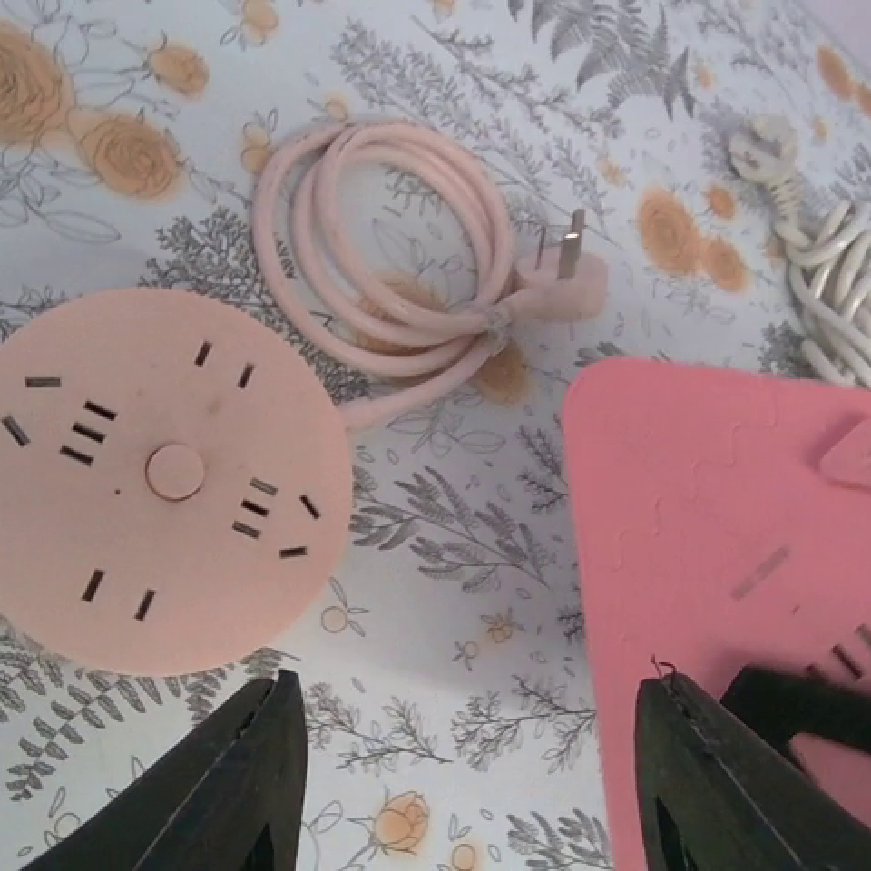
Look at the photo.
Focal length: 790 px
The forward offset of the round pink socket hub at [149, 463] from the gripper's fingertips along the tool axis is 102 mm.
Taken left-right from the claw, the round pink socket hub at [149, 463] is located 80 mm to the left.
